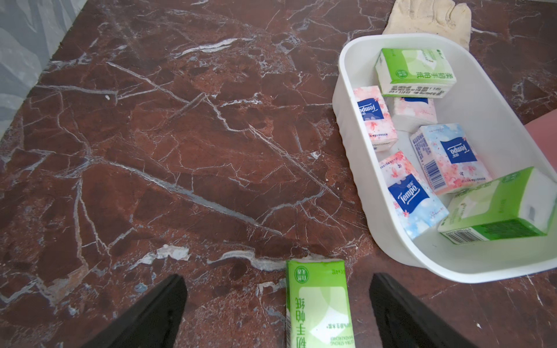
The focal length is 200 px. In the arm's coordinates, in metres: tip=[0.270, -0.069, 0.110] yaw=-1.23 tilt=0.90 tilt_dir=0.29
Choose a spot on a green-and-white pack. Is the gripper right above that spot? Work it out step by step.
Green-and-white pack: at (318, 307)
Where the gripper would land: (270, 276)
Gap right in the picture ~ 0.037 m
Gap up in the picture ~ -0.021 m
Picture right, in the arm's axes = (cos(yaw), sin(yaw)) = (cos(-1.23), sin(-1.23)) = (0.334, -0.942)
Picture up, in the arm's axes = (-sin(yaw), cos(yaw)) = (0.942, 0.334)
Move = gap right * picture right + gap up * picture up = 0.037 * (0.334, -0.942) + (-0.021) * (0.942, 0.334) = (-0.007, -0.042) m
New position = tip + move = (0.270, -0.069) + (-0.007, -0.042) = (0.263, -0.111) m
Length of the move = sqrt((-0.007)**2 + (-0.042)**2) = 0.043 m
Lined up (within 0.02 m)? 0.043 >= 0.02, so no
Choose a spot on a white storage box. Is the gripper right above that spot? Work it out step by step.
White storage box: at (474, 105)
Where the gripper would land: (270, 276)
Gap right in the picture ~ 0.232 m
Gap up in the picture ~ 0.165 m
Picture right, in the arm's axes = (cos(yaw), sin(yaw)) = (cos(-1.23), sin(-1.23)) = (0.334, -0.942)
Picture up, in the arm's axes = (-sin(yaw), cos(yaw)) = (0.942, 0.334)
Move = gap right * picture right + gap up * picture up = 0.232 * (0.334, -0.942) + 0.165 * (0.942, 0.334) = (0.233, -0.163) m
New position = tip + move = (0.270, -0.069) + (0.233, -0.163) = (0.503, -0.232) m
Length of the move = sqrt(0.233**2 + (-0.163)**2) = 0.284 m
Lined up (within 0.02 m)? 0.284 >= 0.02, so no
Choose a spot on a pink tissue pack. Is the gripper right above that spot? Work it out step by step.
Pink tissue pack: at (374, 111)
Where the gripper would land: (270, 276)
Gap right in the picture ~ 0.118 m
Gap up in the picture ~ 0.163 m
Picture right, in the arm's axes = (cos(yaw), sin(yaw)) = (cos(-1.23), sin(-1.23)) = (0.334, -0.942)
Picture up, in the arm's axes = (-sin(yaw), cos(yaw)) = (0.942, 0.334)
Move = gap right * picture right + gap up * picture up = 0.118 * (0.334, -0.942) + 0.163 * (0.942, 0.334) = (0.193, -0.057) m
New position = tip + move = (0.270, -0.069) + (0.193, -0.057) = (0.463, -0.126) m
Length of the move = sqrt(0.193**2 + (-0.057)**2) = 0.201 m
Lined up (within 0.02 m)? 0.201 >= 0.02, so no
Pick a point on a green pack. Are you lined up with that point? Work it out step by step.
Green pack: at (507, 208)
Where the gripper would land: (270, 276)
Gap right in the picture ~ 0.181 m
Gap up in the picture ~ 0.045 m
Picture right, in the arm's axes = (cos(yaw), sin(yaw)) = (cos(-1.23), sin(-1.23)) = (0.334, -0.942)
Picture up, in the arm's axes = (-sin(yaw), cos(yaw)) = (0.942, 0.334)
Move = gap right * picture right + gap up * picture up = 0.181 * (0.334, -0.942) + 0.045 * (0.942, 0.334) = (0.103, -0.155) m
New position = tip + move = (0.270, -0.069) + (0.103, -0.155) = (0.373, -0.224) m
Length of the move = sqrt(0.103**2 + (-0.155)**2) = 0.186 m
Lined up (within 0.02 m)? 0.186 >= 0.02, so no
